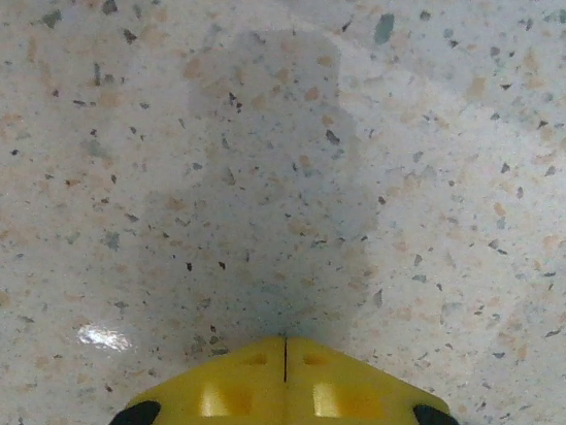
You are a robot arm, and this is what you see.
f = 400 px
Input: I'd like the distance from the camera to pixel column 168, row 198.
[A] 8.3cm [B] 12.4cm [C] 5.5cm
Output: [A]
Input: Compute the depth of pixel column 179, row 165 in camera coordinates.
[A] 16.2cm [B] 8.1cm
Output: [B]
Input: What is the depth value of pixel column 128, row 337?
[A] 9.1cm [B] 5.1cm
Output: [A]
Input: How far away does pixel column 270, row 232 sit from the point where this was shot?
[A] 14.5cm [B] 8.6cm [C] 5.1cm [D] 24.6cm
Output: [B]
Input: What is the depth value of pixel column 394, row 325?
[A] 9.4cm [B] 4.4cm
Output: [A]
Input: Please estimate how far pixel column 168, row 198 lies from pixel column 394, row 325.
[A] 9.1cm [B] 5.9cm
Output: [B]
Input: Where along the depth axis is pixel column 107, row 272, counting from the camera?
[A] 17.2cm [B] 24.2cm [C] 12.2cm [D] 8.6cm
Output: [D]
